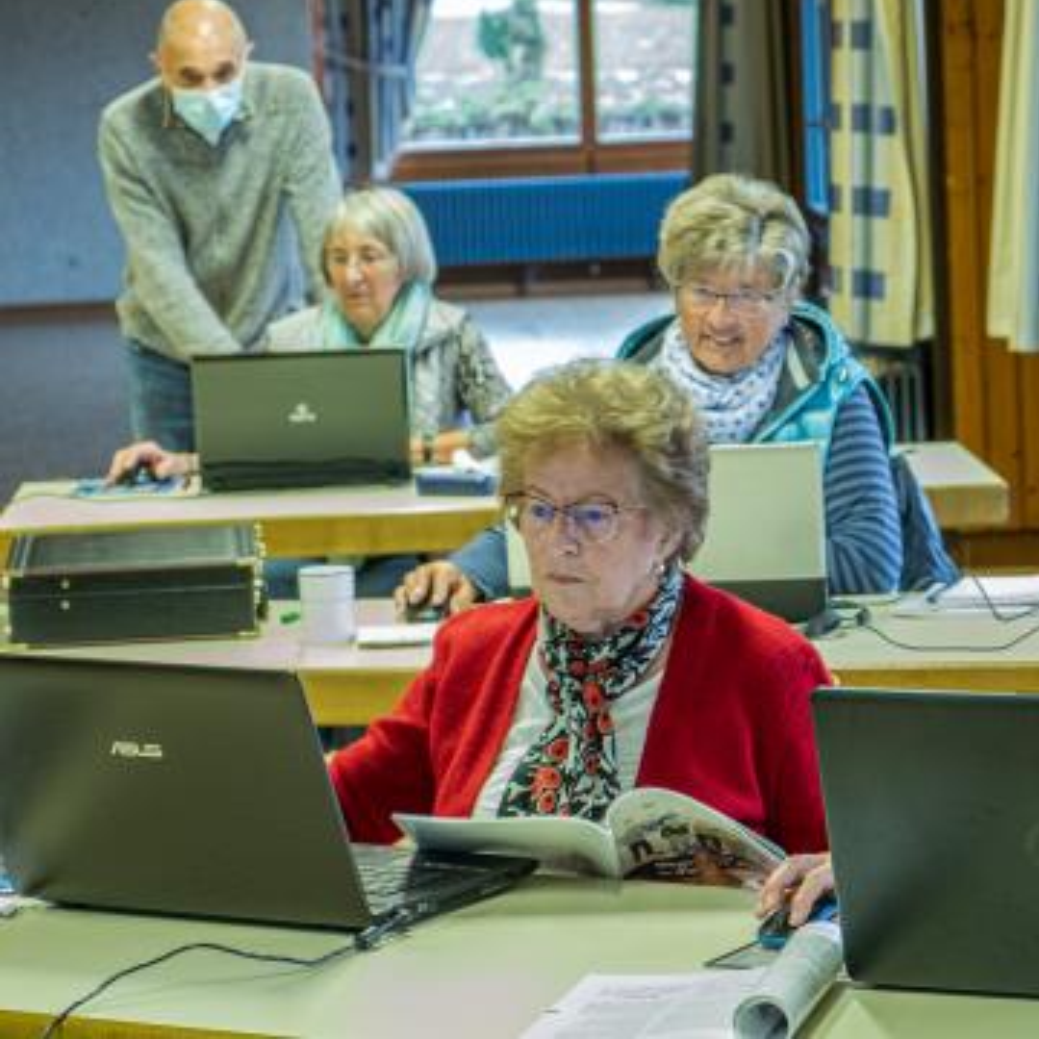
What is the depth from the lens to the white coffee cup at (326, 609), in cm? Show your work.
Edges: (326, 564), (326, 645)
Real size across the line of sight ~ 12.9 cm
Size in the image = 645 - 564 = 81 px
Focal length ~ 3790 px
Depth = focal length * real size / size in the image = 3790 * 12.9 / 81 = 603.6 cm
